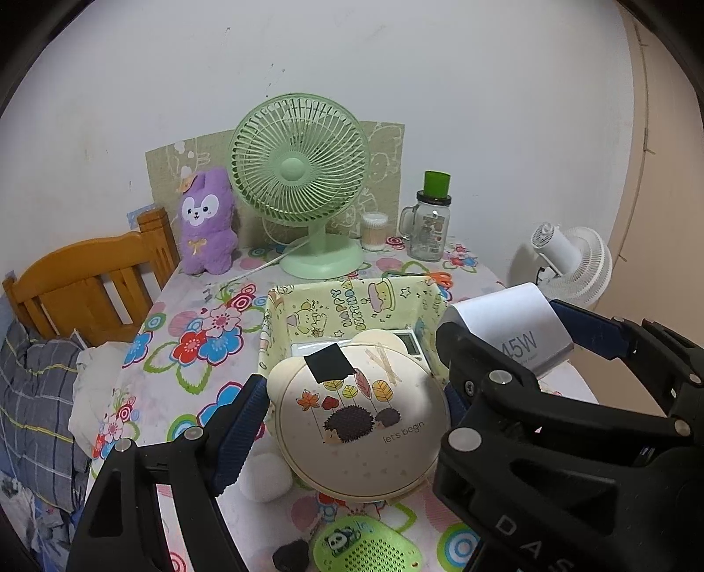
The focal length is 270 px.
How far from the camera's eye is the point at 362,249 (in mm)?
586

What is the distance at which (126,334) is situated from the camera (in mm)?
610

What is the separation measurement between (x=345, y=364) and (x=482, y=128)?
70.2 cm

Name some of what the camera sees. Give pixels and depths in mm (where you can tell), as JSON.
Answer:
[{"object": "floral tablecloth", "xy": [198, 334], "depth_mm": 370}, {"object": "yellow storage box", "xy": [352, 303], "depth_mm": 322}, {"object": "screen", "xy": [408, 341]}, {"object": "round cream case", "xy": [359, 422], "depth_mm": 100}]

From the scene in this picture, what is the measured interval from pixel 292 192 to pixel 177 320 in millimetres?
286

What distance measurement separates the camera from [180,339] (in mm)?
359

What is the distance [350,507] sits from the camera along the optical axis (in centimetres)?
19.9

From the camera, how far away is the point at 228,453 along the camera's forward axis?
6.9 cm

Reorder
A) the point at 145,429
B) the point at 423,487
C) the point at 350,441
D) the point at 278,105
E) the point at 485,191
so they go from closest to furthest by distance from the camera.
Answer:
the point at 350,441 → the point at 423,487 → the point at 145,429 → the point at 278,105 → the point at 485,191

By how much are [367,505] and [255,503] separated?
4.17 inches

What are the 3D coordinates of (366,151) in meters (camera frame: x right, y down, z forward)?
(0.017, -0.223, 0.341)

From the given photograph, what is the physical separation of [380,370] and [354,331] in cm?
22.7

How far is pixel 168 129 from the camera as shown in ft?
1.25

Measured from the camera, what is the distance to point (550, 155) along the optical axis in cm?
57.5

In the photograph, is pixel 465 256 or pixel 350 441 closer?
pixel 350 441

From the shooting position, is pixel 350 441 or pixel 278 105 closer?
pixel 350 441

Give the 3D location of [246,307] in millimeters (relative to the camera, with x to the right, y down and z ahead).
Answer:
(-180, 0, 423)

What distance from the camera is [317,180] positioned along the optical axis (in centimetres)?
34.7
